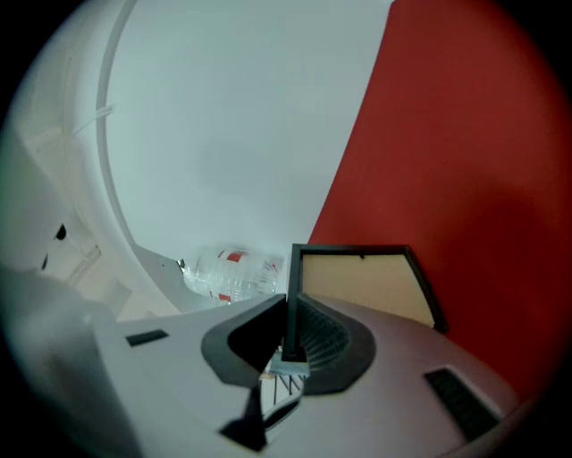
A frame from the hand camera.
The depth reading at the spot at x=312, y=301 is 9 centimeters.
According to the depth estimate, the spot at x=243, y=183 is 51 centimeters from the camera.
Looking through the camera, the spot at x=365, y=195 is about 28 centimeters away.
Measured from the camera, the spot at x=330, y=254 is 14 centimeters away.
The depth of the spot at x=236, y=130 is 40 centimeters.
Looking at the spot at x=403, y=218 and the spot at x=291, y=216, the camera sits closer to the spot at x=403, y=218.
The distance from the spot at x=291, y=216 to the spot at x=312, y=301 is 51 centimeters.
